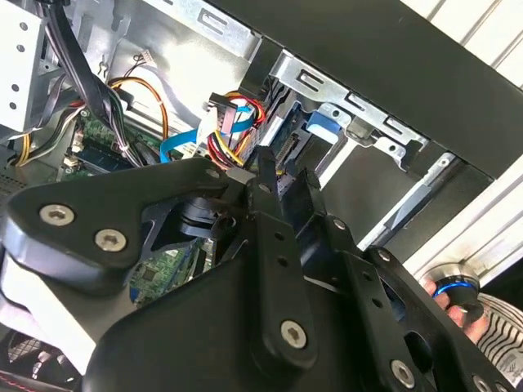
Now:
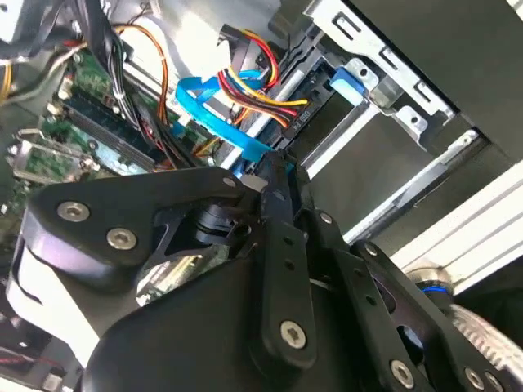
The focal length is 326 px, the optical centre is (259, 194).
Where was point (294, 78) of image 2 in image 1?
[275, 124]
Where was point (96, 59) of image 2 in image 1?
[99, 120]
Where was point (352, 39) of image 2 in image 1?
[317, 90]
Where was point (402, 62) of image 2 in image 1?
[368, 103]
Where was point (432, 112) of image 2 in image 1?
[406, 142]
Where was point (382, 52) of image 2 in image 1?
[347, 97]
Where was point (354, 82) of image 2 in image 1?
[329, 122]
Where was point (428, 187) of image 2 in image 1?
[415, 209]
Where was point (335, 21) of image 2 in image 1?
[299, 78]
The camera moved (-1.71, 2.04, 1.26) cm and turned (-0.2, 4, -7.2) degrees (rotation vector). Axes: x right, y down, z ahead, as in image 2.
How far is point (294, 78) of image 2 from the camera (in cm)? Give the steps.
Match in image 1: (275, 124)
Lens distortion: small
Without the rotation = (275, 124) rotated by (0.2, -4, 7.2) degrees = (261, 124)
Disparity in y = 124 - 78 = 46 px
Pixels from centre = 124 - 194 = -70 px
Depth = (focal length * move down - pixels from centre * move ahead) / disparity = (326 * 2.04 - (-70) * 1.26) / 46 = (665.04 - (-88.2)) / 46 = 753.24 / 46 = 16.4 cm
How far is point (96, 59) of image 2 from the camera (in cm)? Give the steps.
Match in image 1: (99, 120)
Lens distortion: small
Without the rotation = (99, 120) rotated by (0.2, -4, 7.2) degrees = (81, 94)
Disparity in y = 94 - 59 = 35 px
Pixels from centre = 94 - 194 = -100 px
Depth = (focal length * move down - pixels from centre * move ahead) / disparity = (326 * 2.04 - (-100) * 1.26) / 35 = (665.04 - (-126)) / 35 = 791.04 / 35 = 22.6 cm
